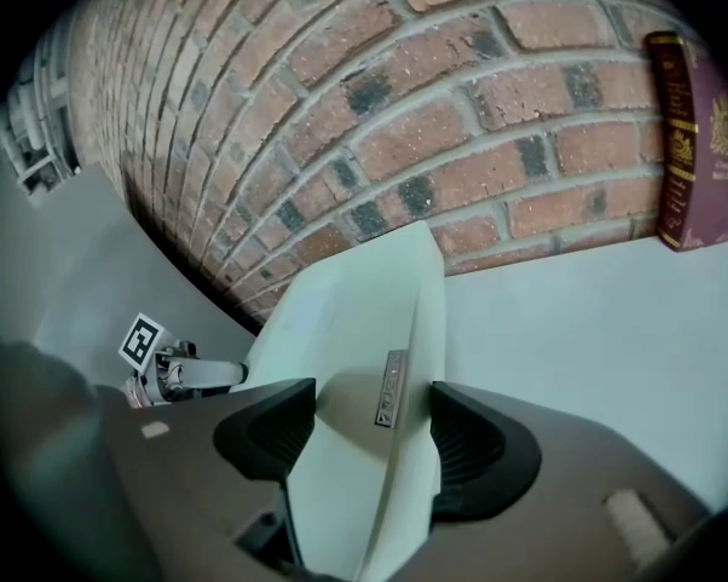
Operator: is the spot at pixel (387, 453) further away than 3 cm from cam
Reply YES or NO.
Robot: YES
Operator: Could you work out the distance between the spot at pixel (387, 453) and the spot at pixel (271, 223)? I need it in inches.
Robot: about 12.1 in
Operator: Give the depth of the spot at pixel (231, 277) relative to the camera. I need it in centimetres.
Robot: about 44.8 cm
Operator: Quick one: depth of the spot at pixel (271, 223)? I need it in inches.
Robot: about 10.3 in
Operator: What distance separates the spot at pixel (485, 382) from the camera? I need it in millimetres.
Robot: about 153 mm
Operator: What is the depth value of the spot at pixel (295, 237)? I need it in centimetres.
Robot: about 27.0 cm
